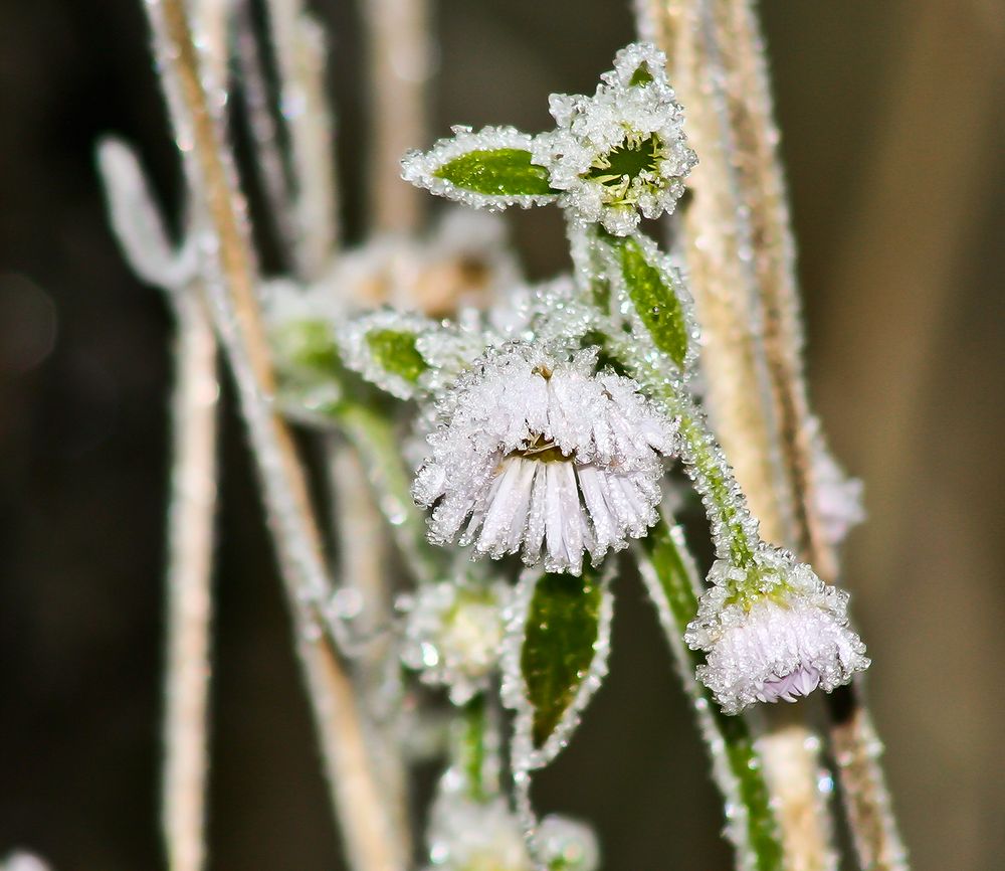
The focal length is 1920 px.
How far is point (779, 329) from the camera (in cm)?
12.7
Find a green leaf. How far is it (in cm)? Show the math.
Pixel: (558, 646)
Opposite edges: (538, 748), (574, 575)
Size in the image = sqrt((574 - 538)**2 + (748 - 575)**2) = 177 px
Actual size ~ 1.1 cm
Depth = focal length * actual size / size in the image = 1920 * 1.1 / 177 = 11.9 cm
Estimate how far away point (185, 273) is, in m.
0.157
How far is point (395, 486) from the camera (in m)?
0.145
